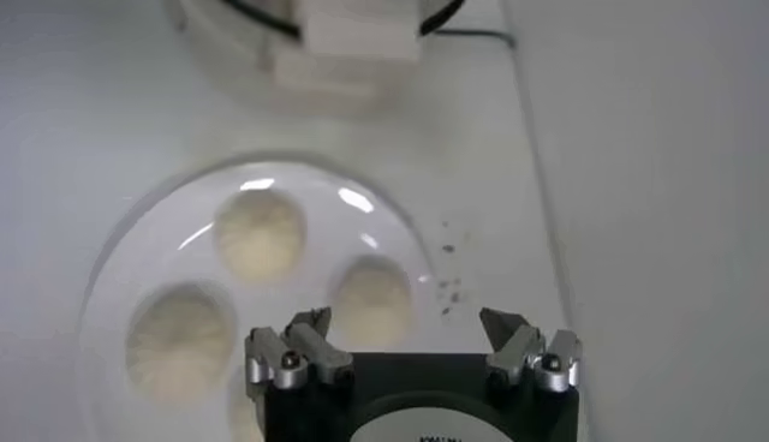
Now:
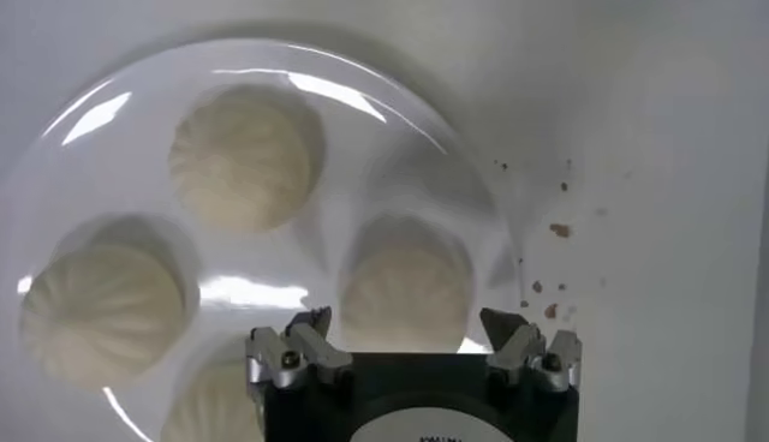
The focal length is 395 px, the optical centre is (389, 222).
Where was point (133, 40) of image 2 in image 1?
[175, 167]
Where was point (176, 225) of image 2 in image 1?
[216, 284]
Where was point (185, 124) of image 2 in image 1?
[226, 215]
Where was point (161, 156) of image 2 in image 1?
[205, 239]
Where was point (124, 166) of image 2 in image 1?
[179, 248]
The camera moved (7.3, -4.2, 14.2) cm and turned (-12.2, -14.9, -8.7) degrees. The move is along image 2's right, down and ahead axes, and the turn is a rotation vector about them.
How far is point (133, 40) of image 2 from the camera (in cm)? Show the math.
Match in image 1: (175, 167)
Lens distortion: small
Without the rotation = (175, 167) rotated by (12.2, 14.9, 8.7) degrees = (302, 63)
Shift in x = 302 - 133 = 169 px
Pixels from centre = 302 - 389 = -87 px
Depth = (focal length × move right - pixels from centre × move ahead) / shift = (395 × 7.3 - (-87) × 14.2) / 169 = (2883.5 - (-1235.4)) / 169 = 4118.9 / 169 = 24.4 cm
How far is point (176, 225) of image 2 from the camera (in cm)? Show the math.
Match in image 1: (216, 284)
Lens distortion: small
Without the rotation = (216, 284) rotated by (12.2, 14.9, 8.7) degrees = (328, 180)
Shift in x = 328 - 176 = 152 px
Pixels from centre = 328 - 389 = -61 px
Depth = (focal length × move right - pixels from centre × move ahead) / shift = (395 × 7.3 - (-61) × 14.2) / 152 = (2883.5 - (-866.2)) / 152 = 3749.7 / 152 = 24.7 cm
